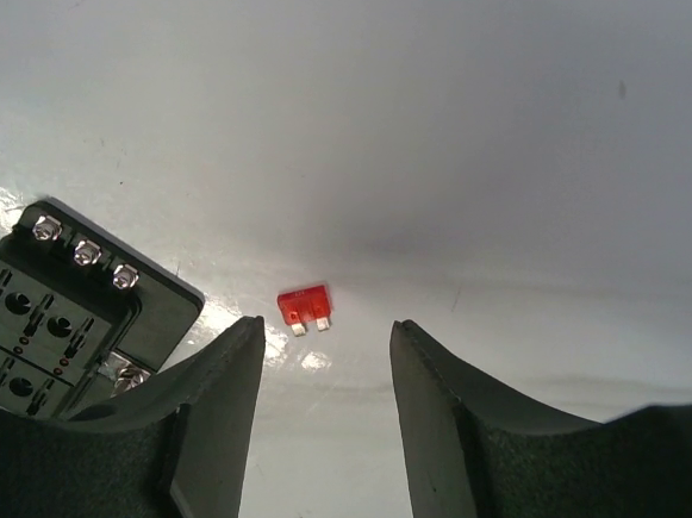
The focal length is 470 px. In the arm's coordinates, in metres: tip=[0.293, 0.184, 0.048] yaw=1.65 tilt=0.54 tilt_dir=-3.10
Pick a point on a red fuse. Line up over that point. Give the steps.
Red fuse: pixel (301, 306)
Where the gripper would land: (318, 288)
Error right in the picture: about -0.007 m
Error up in the picture: about -0.008 m
Picture right, in the arm's axes = (cos(yaw), sin(yaw)) = (cos(1.65), sin(1.65)) = (-0.079, 0.997)
Picture up, in the arm's axes = (-sin(yaw), cos(yaw)) = (-0.997, -0.079)
Move = error right * picture right + error up * picture up = -0.007 * (-0.079, 0.997) + (-0.008) * (-0.997, -0.079) = (0.009, -0.006) m
New position = tip + move = (0.293, 0.184) + (0.009, -0.006) = (0.302, 0.178) m
Distance to move = sqrt(0.009^2 + (-0.006)^2) = 0.011 m
Lined up to begin with (within 0.02 m)? 0.011 < 0.02, so yes
